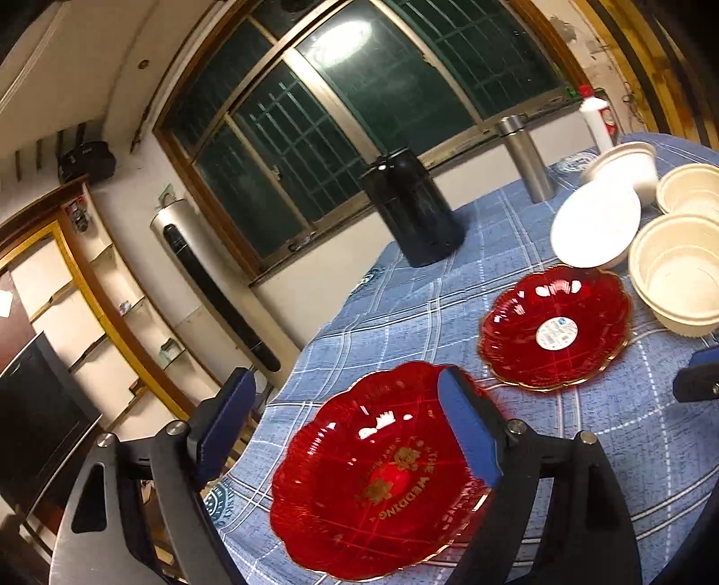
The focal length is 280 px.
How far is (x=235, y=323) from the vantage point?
1.806 meters

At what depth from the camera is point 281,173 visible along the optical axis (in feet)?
5.549

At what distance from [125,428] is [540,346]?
2.347 metres

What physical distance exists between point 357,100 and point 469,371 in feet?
5.064

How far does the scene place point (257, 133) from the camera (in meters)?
1.583

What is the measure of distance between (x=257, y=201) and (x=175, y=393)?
4.844ft

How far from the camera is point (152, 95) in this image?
52.06 inches

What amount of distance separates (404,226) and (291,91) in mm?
1458

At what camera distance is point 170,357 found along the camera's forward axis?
1726 millimetres

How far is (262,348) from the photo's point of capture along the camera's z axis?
1.882m

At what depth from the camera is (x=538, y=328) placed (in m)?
0.221

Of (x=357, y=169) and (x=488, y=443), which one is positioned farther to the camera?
(x=357, y=169)

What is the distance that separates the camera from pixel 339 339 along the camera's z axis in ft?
1.518

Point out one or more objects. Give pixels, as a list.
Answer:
- cream ribbed plastic bowl (674,275)

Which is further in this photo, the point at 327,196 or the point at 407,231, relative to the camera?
the point at 327,196

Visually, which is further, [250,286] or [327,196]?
[250,286]

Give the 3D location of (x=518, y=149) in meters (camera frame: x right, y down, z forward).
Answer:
(0.335, -0.283, 0.404)

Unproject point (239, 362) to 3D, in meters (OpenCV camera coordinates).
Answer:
(-0.875, 0.556, 2.108)
